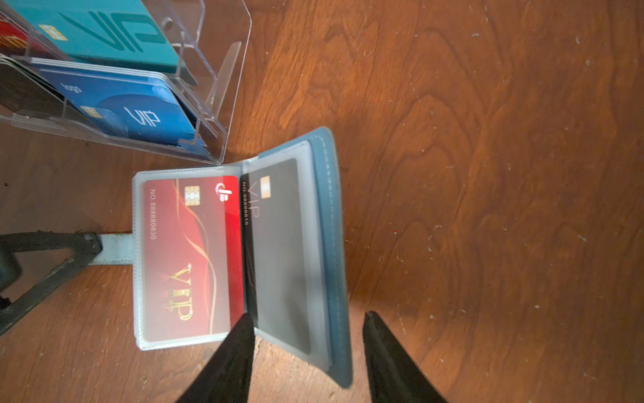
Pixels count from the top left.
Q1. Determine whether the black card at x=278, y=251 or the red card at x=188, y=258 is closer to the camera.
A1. the black card

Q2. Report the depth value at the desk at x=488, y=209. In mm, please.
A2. approximately 133 mm

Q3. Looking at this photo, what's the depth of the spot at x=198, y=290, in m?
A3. approximately 0.128 m

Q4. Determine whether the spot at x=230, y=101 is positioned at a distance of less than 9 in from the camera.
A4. yes

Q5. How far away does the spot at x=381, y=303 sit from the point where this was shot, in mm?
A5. approximately 138 mm

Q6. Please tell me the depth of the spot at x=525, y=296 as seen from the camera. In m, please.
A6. approximately 0.127 m

